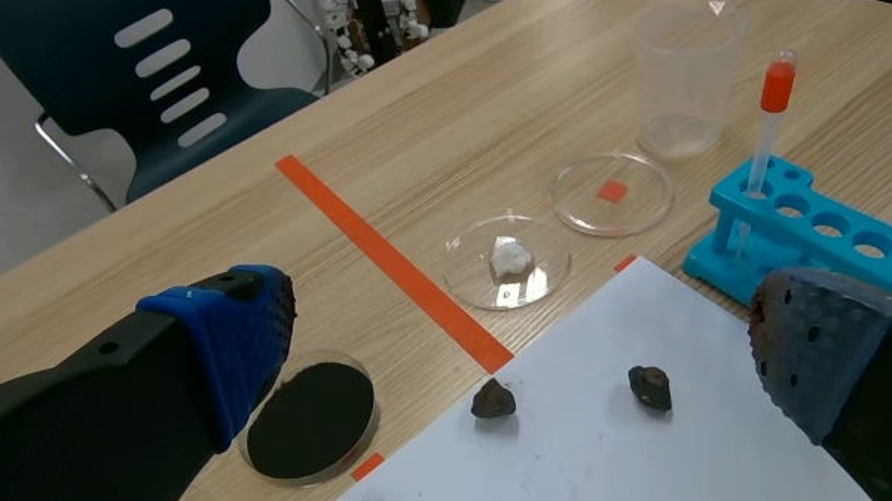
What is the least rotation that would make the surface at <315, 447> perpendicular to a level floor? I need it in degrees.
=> 89°
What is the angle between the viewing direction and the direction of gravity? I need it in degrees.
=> 45°
